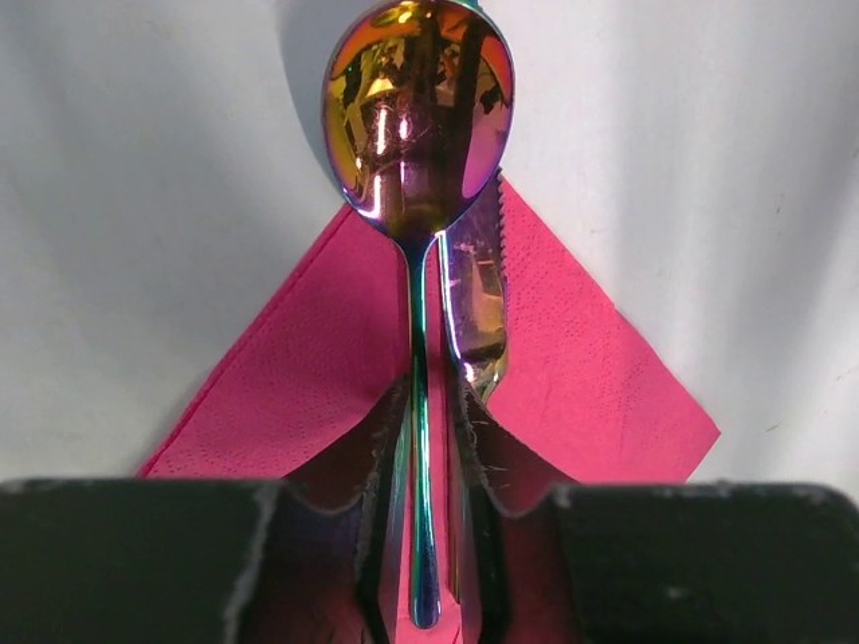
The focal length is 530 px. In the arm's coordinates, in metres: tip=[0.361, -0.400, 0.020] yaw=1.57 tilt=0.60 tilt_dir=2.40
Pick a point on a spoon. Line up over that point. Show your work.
Spoon: pixel (419, 81)
Where the gripper would land: (427, 388)
Error right in the picture ≈ -0.004 m
Error up in the picture ≈ 0.079 m
Picture right, in the arm's axes = (cos(yaw), sin(yaw)) = (cos(1.57), sin(1.57)) = (0.001, 1.000)
Picture up, in the arm's axes = (-sin(yaw), cos(yaw)) = (-1.000, 0.001)
Move = error right × picture right + error up × picture up = -0.004 × (0.001, 1.000) + 0.079 × (-1.000, 0.001) = (-0.079, -0.004) m
Goal = tip + move = (0.361, -0.400) + (-0.079, -0.004) = (0.282, -0.404) m
Length of the move = √((-0.079)² + (-0.004)²) = 0.079 m
Lined up before moving (within 0.02 m)? 0.079 ≥ 0.02, so no
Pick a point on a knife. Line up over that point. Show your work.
Knife: pixel (473, 242)
Where the gripper would land: (427, 388)
Error right in the picture ≈ 0.015 m
Error up in the picture ≈ 0.040 m
Picture right, in the arm's axes = (cos(yaw), sin(yaw)) = (cos(1.57), sin(1.57)) = (0.001, 1.000)
Picture up, in the arm's axes = (-sin(yaw), cos(yaw)) = (-1.000, 0.001)
Move = error right × picture right + error up × picture up = 0.015 × (0.001, 1.000) + 0.040 × (-1.000, 0.001) = (-0.040, 0.015) m
Goal = tip + move = (0.361, -0.400) + (-0.040, 0.015) = (0.321, -0.385) m
Length of the move = √((-0.040)² + 0.015²) = 0.043 m
Lined up before moving (within 0.02 m)? 0.043 ≥ 0.02, so no
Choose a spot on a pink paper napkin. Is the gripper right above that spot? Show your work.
Pink paper napkin: pixel (588, 396)
Where the gripper would land: (427, 388)
Error right in the picture ≈ 0.065 m
Error up in the picture ≈ -0.024 m
Picture right, in the arm's axes = (cos(yaw), sin(yaw)) = (cos(1.57), sin(1.57)) = (0.001, 1.000)
Picture up, in the arm's axes = (-sin(yaw), cos(yaw)) = (-1.000, 0.001)
Move = error right × picture right + error up × picture up = 0.065 × (0.001, 1.000) + (-0.024) × (-1.000, 0.001) = (0.024, 0.065) m
Goal = tip + move = (0.361, -0.400) + (0.024, 0.065) = (0.385, -0.335) m
Length of the move = √(0.024² + 0.065²) = 0.069 m
Lined up (within 0.02 m)? 0.069 ≥ 0.02, so no
